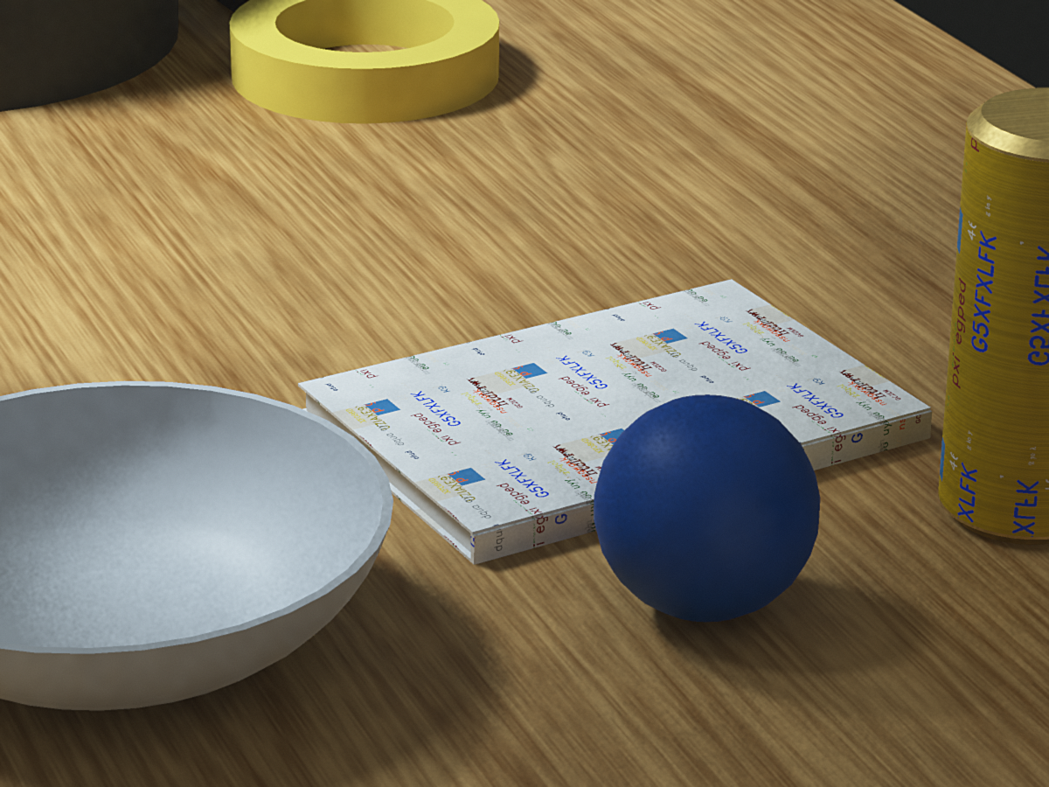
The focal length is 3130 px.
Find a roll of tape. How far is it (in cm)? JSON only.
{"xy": [364, 80], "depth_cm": 128.1}
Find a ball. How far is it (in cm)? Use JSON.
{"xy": [706, 508], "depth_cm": 88.9}
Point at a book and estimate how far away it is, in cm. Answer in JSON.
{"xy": [571, 391], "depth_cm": 104.3}
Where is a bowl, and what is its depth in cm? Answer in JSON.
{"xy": [171, 539], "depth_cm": 95.7}
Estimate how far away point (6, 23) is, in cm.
128.1
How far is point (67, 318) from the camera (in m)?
1.116
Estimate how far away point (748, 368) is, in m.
1.059
